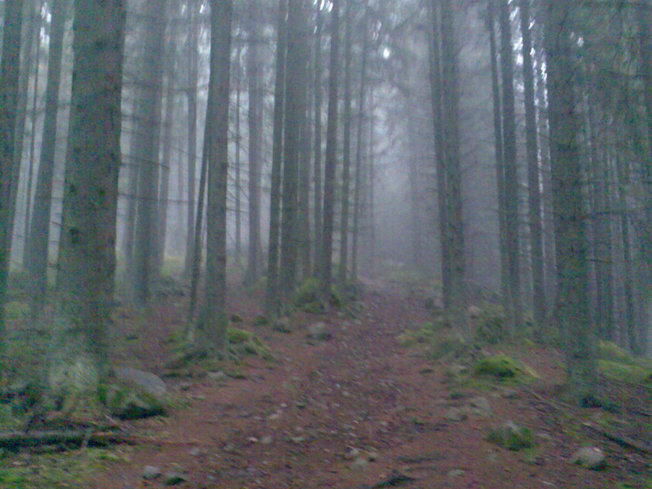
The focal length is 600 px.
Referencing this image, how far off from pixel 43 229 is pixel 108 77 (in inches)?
334

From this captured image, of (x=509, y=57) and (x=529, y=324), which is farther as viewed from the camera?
(x=529, y=324)

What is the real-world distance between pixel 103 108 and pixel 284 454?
5161mm

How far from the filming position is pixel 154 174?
707 inches

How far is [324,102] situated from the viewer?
27.8 m

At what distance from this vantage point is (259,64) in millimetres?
22957

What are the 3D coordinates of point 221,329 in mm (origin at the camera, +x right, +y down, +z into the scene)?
(-2104, 1717, 12035)

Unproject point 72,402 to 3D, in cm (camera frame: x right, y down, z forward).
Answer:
(-306, 190, 724)

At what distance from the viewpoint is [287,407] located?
30.5 feet

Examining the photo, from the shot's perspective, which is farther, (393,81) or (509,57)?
(393,81)

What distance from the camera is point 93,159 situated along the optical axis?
806 cm

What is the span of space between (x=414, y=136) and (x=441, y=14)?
22569mm

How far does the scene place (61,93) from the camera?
2438 centimetres

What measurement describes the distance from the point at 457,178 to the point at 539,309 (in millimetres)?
5031

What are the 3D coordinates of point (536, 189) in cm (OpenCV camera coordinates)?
(572, -150, 1618)

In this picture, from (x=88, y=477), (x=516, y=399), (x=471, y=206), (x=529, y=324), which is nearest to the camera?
(x=88, y=477)

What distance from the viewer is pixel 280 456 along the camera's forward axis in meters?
7.11

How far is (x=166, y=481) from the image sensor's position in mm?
6079

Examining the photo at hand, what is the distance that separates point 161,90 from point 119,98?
6.34 m

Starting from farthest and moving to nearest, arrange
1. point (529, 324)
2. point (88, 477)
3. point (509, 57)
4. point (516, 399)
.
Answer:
point (529, 324) > point (509, 57) > point (516, 399) > point (88, 477)

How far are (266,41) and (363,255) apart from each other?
100ft

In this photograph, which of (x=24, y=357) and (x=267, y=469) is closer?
(x=267, y=469)

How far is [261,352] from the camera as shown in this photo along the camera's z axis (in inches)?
504
